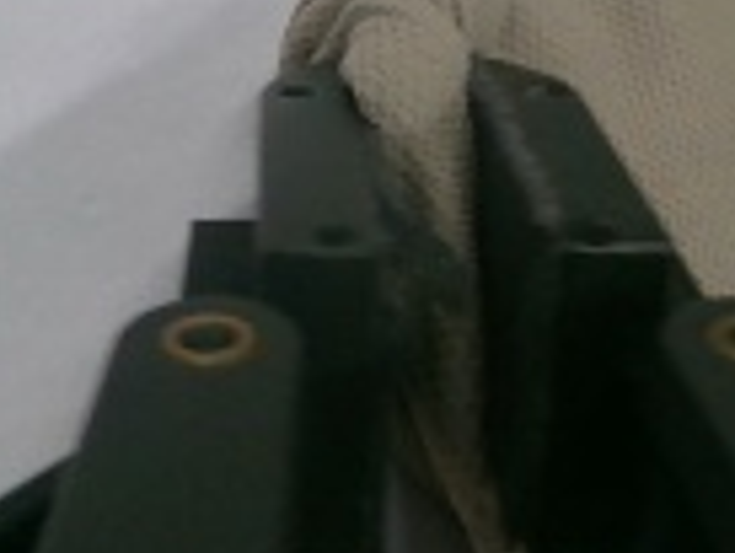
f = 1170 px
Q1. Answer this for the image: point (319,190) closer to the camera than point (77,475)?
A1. No

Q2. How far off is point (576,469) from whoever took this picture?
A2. 84 mm

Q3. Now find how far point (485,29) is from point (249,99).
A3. 24 mm

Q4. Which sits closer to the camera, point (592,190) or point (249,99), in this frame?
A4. Point (592,190)

